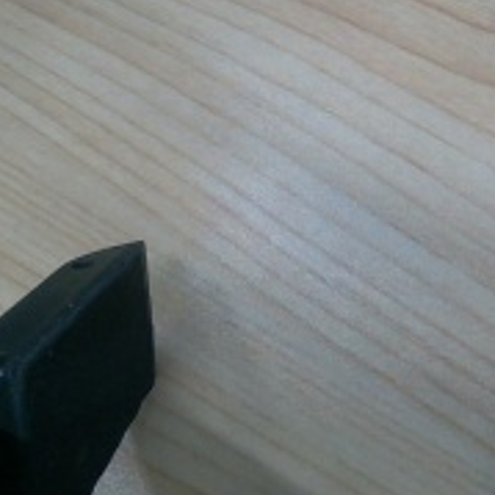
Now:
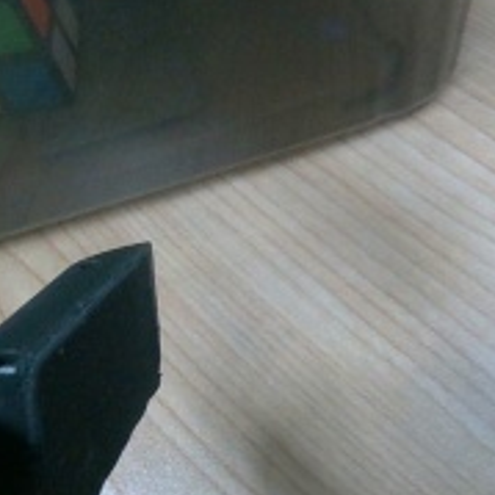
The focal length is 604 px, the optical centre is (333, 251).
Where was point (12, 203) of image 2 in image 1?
out of view
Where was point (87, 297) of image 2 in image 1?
on the gripper
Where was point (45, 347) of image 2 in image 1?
on the gripper
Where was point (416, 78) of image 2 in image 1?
out of view
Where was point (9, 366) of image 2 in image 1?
on the gripper
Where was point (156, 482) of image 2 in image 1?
out of view
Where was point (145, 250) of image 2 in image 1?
on the gripper
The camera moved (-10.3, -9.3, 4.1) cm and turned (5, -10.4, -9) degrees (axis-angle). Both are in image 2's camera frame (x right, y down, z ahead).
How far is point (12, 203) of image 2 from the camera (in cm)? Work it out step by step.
In image 1: out of view, so can't triangulate
Estimated depth ~ 14.4 cm
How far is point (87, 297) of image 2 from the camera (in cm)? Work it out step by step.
In image 1: it moves with the camera, so can't triangulate
Estimated depth ~ 7.3 cm
